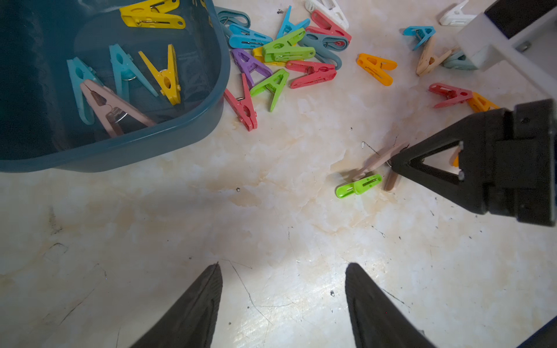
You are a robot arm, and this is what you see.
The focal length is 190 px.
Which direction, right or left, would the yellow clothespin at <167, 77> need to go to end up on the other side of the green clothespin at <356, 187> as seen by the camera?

right

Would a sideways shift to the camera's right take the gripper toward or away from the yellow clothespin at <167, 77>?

away from

